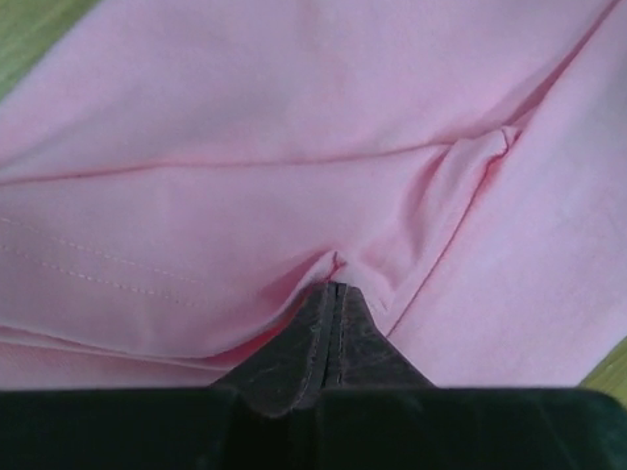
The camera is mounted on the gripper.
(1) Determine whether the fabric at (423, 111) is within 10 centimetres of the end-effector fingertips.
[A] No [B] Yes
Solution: [B]
